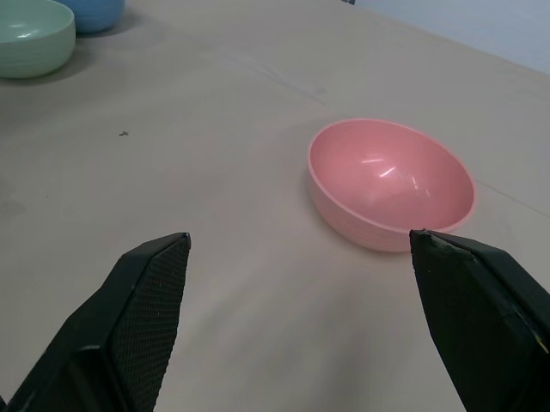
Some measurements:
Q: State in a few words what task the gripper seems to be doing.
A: Reaching to pick up a bowl
Q: Tell me the distance from the viewpoint to point 61,30. Use millimetres. Roughly is fine. Answer in JSON.
A: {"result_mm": 356}
Q: Can you tell me which is farther away, point 284,191 or point 507,331? Answer in JSON.
A: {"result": "point 284,191"}
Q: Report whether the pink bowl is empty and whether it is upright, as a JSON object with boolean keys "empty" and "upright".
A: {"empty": true, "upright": true}
Q: Checking: how far is the pink bowl located at 391,182 from my camera right now in millimetres? Roughly is fine. Answer in JSON.
A: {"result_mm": 303}
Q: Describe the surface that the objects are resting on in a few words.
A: A plain, pale beige or grey surface
Q: Please tell me the depth of point 249,368 as seen from the camera. Use millimetres. Roughly is fine. Answer in JSON.
A: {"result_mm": 190}
